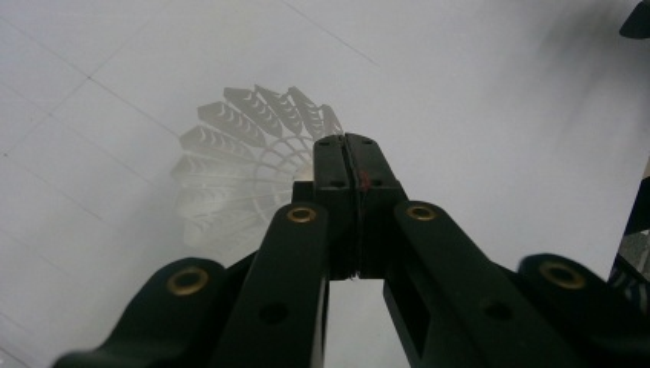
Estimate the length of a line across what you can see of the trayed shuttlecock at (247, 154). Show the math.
True size ≈ 11.3 cm
Edge pixels: (190, 244), (290, 88)
Size in pixels = √((290 − 190)² + (244 − 88)²) = 185 px
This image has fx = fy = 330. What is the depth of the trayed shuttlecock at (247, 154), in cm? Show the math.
Distance = focal length × true size ÷ size in pixels = 330 × 11.3 ÷ 185 = 20.2 cm
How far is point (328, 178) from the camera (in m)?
0.095
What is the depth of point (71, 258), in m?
0.171
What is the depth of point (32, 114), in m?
0.185
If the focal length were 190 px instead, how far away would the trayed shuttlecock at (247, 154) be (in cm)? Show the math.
Distance = focal length × true size ÷ size in pixels = 190 × 11.3 ÷ 185 = 11.6 cm
